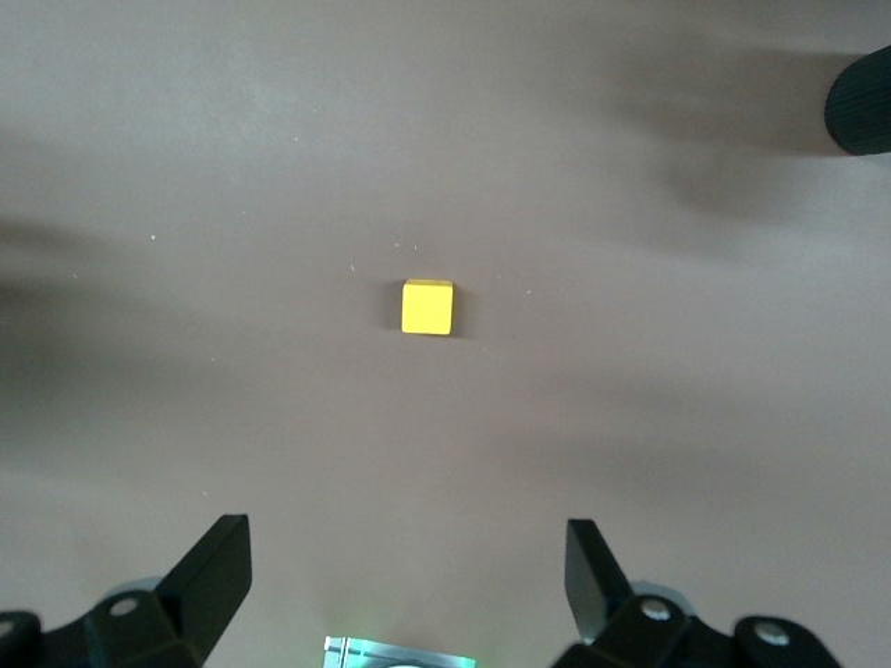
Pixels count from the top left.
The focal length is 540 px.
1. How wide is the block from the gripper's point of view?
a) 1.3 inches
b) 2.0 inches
b) 2.0 inches
